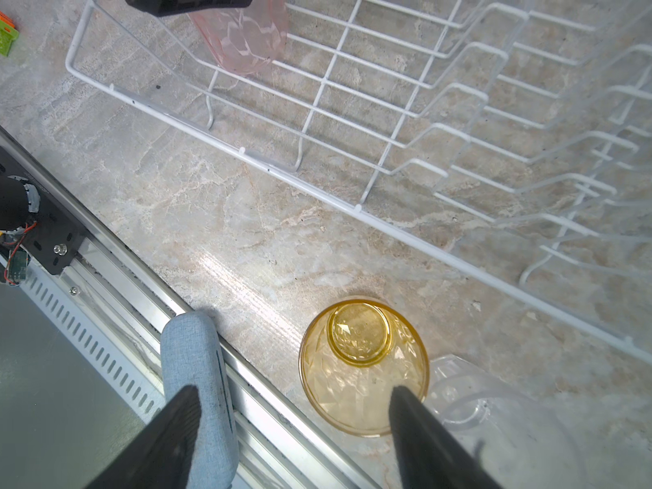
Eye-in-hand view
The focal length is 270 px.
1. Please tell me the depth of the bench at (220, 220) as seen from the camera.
Maybe 29.0 centimetres.
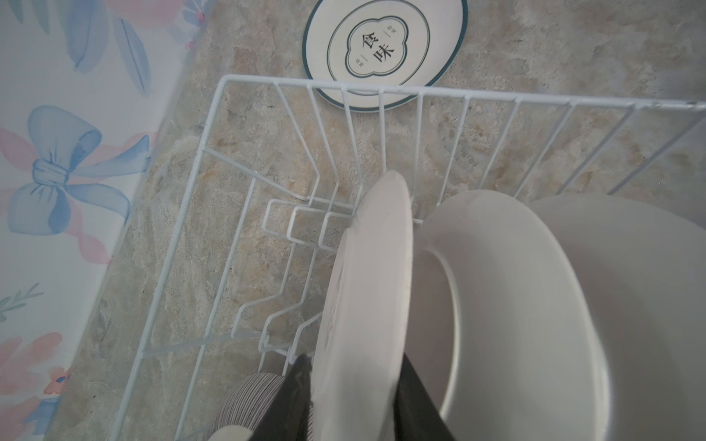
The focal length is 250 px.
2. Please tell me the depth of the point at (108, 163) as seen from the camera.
Maybe 34.1 centimetres.
